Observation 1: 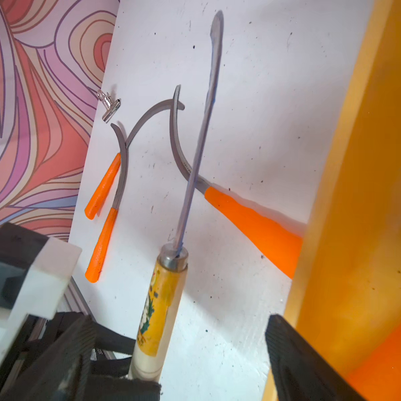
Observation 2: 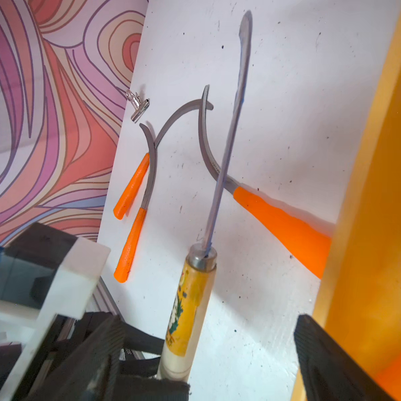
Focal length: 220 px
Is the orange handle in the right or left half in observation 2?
Left.
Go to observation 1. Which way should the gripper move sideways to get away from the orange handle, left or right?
Right.
